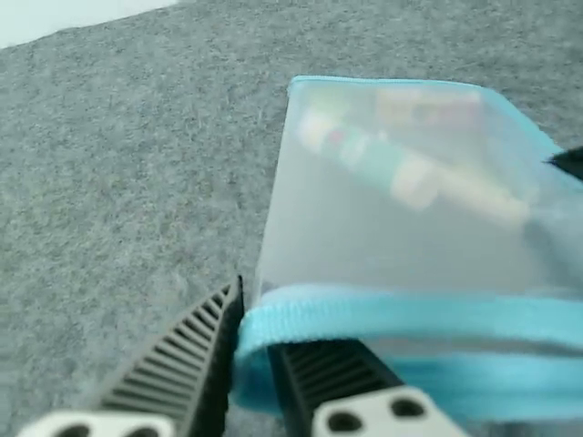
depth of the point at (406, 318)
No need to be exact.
10 cm
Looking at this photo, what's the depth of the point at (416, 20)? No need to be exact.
32 cm
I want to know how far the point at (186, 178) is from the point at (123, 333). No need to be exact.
10 cm
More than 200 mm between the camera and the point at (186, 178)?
Yes
